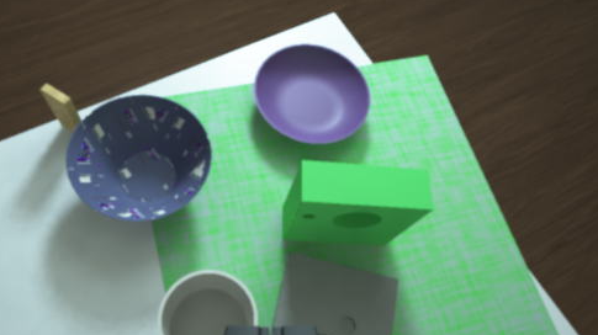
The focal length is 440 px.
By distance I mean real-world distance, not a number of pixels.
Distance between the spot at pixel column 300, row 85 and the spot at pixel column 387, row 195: 0.237 meters
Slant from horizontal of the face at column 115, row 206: 53°
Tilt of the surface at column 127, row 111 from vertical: 34°
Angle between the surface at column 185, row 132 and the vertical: 36°
